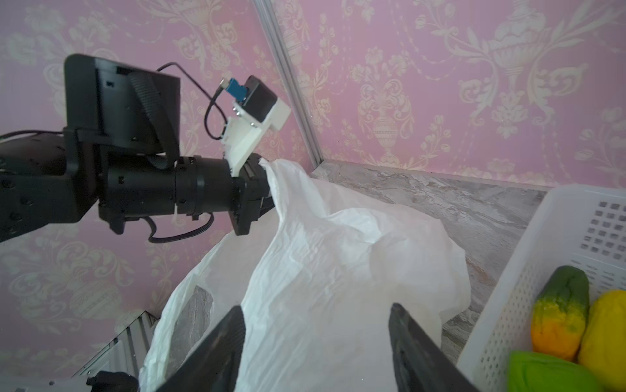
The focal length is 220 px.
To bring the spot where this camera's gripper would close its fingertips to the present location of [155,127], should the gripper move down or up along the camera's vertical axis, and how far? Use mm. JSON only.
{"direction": "up", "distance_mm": 97}

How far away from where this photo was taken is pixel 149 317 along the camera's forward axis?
0.58 m

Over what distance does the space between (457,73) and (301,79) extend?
47.5cm

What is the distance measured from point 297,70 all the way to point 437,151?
0.51m

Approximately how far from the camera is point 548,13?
34.6 centimetres

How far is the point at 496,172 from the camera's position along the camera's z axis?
0.53 metres

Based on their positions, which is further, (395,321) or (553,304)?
(553,304)

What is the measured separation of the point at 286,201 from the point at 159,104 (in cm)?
12.1

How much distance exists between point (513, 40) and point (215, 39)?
67.6cm

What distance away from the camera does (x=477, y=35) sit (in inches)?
16.30

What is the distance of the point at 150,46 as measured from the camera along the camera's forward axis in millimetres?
511

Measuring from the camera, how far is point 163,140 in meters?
0.18

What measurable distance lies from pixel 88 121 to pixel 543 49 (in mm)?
619

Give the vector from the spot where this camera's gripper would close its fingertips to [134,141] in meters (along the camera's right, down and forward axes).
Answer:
(-0.145, -0.088, 0.083)

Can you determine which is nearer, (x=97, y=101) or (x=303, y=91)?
(x=97, y=101)

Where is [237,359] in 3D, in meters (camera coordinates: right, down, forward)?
(-0.031, 0.063, 0.087)

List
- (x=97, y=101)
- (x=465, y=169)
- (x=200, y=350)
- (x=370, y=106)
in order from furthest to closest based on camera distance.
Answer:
(x=370, y=106)
(x=465, y=169)
(x=97, y=101)
(x=200, y=350)

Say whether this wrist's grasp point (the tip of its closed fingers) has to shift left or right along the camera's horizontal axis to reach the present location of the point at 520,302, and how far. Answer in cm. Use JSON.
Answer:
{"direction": "right", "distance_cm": 26.5}

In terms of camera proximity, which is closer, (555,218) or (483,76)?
(555,218)

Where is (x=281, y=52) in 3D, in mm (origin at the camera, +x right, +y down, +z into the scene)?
(-109, -427, 725)

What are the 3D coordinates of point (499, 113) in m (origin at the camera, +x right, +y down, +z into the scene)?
(0.386, -0.152, 0.459)

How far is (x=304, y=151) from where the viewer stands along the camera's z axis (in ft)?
2.96

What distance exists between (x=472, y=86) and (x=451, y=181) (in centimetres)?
21.1

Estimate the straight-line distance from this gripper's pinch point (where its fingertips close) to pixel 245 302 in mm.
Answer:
71

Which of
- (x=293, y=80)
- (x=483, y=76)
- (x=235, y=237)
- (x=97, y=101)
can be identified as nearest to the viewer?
(x=97, y=101)

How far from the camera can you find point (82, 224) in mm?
480

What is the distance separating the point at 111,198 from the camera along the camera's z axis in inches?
7.47
